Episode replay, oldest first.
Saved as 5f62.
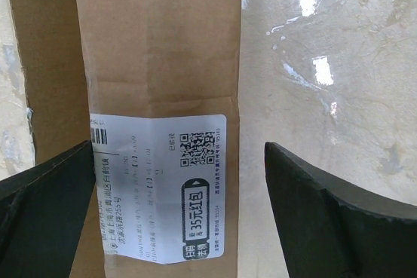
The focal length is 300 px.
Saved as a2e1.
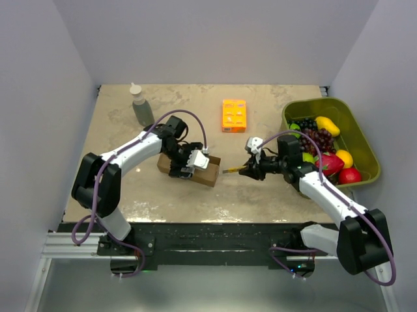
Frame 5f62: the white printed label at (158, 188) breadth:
2.4 in.
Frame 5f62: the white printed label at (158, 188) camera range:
5.2 in.
